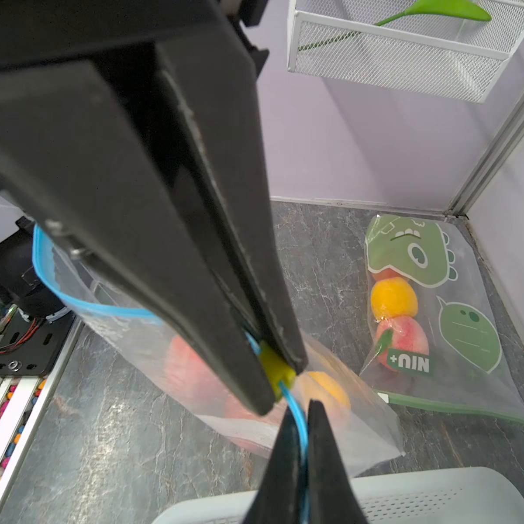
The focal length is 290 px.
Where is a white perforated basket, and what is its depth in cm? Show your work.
Pixel: (436, 55)
Endpoints: (289, 51), (515, 51)
Size in the image = 515 − 289 = 226 px
True size ≈ 26.6 cm
Distance = focal length × true size ÷ size in the image = 290 × 26.6 ÷ 226 = 34.1 cm
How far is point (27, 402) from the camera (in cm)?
35.8
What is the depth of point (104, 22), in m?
0.050
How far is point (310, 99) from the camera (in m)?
0.541
